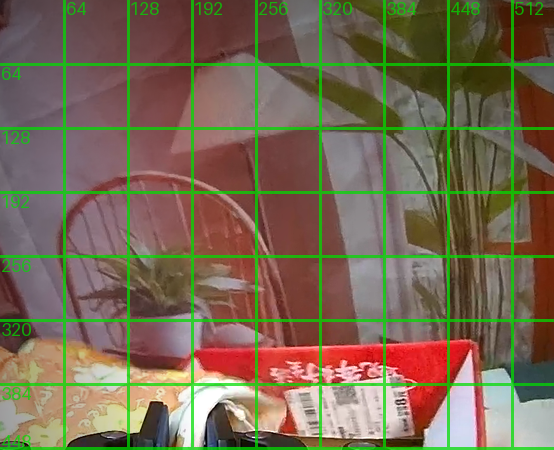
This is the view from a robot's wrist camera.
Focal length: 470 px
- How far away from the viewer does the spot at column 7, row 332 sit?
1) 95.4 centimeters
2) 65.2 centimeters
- 1
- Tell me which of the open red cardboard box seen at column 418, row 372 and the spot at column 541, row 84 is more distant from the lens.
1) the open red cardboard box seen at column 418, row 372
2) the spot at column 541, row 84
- 2
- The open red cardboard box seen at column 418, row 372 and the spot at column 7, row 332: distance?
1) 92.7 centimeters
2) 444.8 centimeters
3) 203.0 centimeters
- 1
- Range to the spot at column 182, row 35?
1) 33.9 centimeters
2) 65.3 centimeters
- 2
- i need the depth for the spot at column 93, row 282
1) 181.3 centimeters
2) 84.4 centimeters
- 2
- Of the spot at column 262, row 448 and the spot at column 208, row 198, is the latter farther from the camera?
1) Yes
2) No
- 1
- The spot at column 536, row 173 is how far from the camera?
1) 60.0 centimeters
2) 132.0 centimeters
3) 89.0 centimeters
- 1
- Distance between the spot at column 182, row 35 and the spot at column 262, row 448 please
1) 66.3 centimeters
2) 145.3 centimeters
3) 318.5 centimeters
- 1
